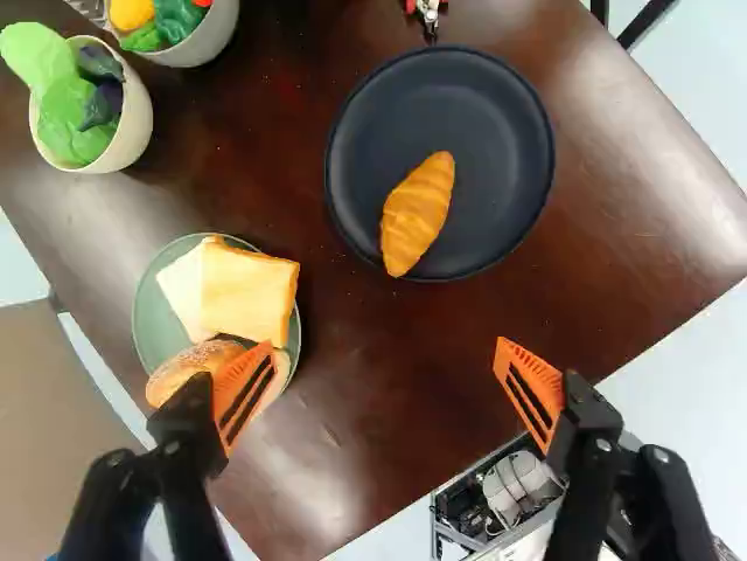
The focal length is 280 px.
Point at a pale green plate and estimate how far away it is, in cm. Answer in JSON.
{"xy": [146, 309], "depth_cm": 39.3}
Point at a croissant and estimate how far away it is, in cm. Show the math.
Location: (417, 213)
Endpoints: (385, 267), (447, 150)
Span in the image = sqrt((447 - 385)^2 + (267 - 150)^2) = 132 px
Physical span ≈ 14.2 cm
Depth = focal length * physical span / span in the image = 280 * 14.2 / 132 = 30.1 cm
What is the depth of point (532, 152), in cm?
30.2
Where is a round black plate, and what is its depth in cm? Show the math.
Location: (502, 130)
Endpoints: (337, 116), (540, 208)
Span in the image = sqrt((540 - 337)^2 + (208 - 116)^2) = 223 px
Physical span ≈ 25.5 cm
Depth = focal length * physical span / span in the image = 280 * 25.5 / 223 = 32.0 cm
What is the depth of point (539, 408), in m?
0.129
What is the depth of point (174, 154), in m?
0.380
